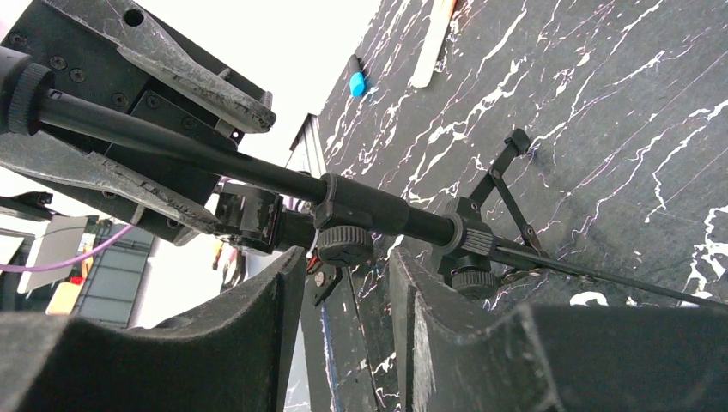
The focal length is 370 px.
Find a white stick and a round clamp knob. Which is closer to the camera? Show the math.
White stick: at (438, 29), depth ≈ 40.7 cm
Round clamp knob: at (344, 240), depth ≈ 14.2 cm
Compare the depths: 14.2 < 40.7
Closer: round clamp knob
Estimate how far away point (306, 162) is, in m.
0.70
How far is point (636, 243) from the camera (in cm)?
19.4
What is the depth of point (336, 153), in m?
0.58
